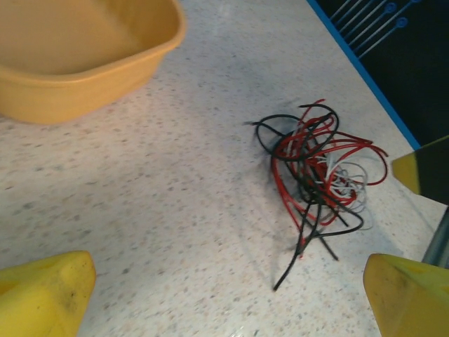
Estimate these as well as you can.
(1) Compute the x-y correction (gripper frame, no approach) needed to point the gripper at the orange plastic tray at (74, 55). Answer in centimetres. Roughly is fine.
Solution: left by 13 centimetres, then up by 5 centimetres
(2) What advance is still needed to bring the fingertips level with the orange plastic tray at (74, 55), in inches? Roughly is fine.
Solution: about 7 inches
